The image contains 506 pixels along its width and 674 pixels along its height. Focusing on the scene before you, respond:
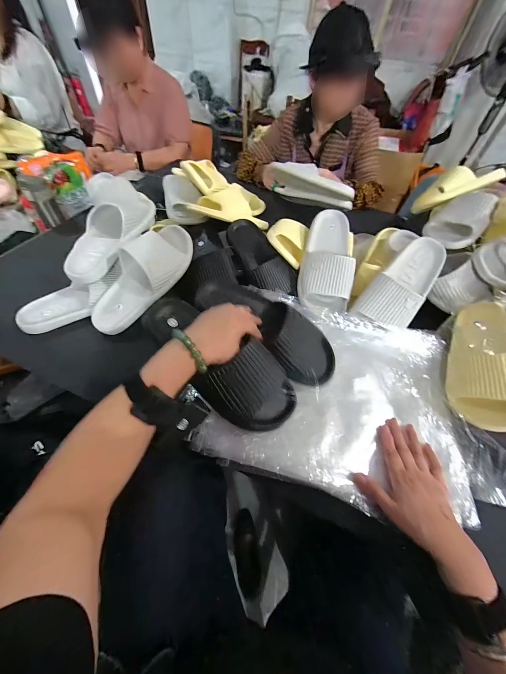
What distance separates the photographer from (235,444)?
15.01 inches

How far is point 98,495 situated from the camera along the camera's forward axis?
25.2 centimetres

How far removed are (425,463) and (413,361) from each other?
173mm

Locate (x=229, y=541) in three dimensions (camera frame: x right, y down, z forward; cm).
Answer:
(-8.7, 74.4, 89.5)

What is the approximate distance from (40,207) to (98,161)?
0.515m

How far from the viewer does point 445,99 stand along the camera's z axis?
1744mm

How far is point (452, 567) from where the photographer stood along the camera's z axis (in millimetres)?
286

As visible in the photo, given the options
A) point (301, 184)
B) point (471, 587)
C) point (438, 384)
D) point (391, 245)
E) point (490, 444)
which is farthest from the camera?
point (301, 184)

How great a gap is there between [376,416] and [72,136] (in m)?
2.040

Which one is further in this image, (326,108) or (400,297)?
(326,108)

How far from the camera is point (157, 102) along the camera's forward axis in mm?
1083

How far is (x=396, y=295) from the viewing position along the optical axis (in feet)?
1.541

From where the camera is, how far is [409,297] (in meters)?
0.466

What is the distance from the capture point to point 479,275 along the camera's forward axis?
502 mm

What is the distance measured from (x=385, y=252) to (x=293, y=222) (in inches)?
8.91

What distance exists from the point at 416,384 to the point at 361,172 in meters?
0.891

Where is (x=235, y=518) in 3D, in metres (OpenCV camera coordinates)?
(-0.068, 0.689, 0.933)

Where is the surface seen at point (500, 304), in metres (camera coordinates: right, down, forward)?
(0.468, -0.062, 0.466)

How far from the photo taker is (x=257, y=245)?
57.6cm

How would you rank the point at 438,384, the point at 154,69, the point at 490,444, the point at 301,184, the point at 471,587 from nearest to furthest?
the point at 471,587, the point at 490,444, the point at 438,384, the point at 301,184, the point at 154,69

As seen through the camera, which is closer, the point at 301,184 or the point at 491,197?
the point at 491,197

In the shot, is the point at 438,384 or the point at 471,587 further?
the point at 438,384

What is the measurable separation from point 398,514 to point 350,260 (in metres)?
0.426
